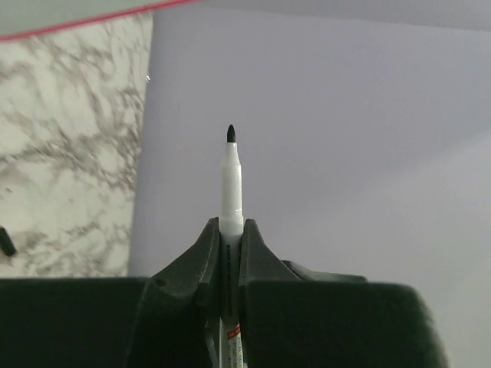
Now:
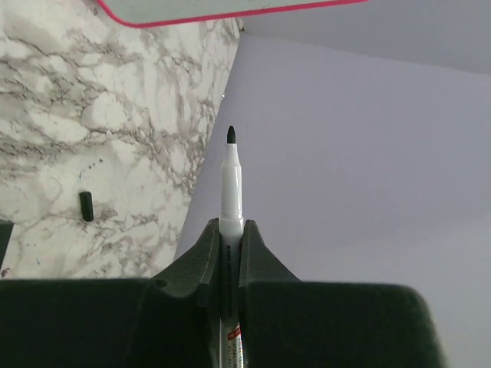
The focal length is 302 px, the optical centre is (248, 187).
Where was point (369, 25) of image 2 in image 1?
out of view
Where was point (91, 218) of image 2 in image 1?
[13, 251]
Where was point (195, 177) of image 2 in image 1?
[133, 170]
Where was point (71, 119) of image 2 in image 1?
out of view
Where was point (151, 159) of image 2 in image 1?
[74, 168]
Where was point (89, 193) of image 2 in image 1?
[2, 228]
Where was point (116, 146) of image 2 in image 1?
[24, 169]
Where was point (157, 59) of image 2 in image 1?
[50, 62]
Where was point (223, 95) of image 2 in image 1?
[148, 77]
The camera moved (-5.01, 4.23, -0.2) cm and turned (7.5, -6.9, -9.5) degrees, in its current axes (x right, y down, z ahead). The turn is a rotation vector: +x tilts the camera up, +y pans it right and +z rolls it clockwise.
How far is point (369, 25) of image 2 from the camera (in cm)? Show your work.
Same point in image 1: out of view, so can't triangulate
Depth ≈ 67.7 cm
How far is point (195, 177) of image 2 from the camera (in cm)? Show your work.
Same point in image 1: (133, 170)
Lens distortion: small
With the camera's turn undone = (133, 170) rotated by (-7.5, 6.9, 9.5) degrees = (174, 194)
Disparity in x = 174 - 195 = -21 px
Pixels from centre = 174 - 248 = -74 px
Depth = (focal length · move right - pixels from centre · move ahead) / disparity = (302 · (-5.01) - (-74) · (-0.2)) / (-21) = (-1513.02 - 14.8) / (-21) = -1527.82 / (-21) = 72.8 cm
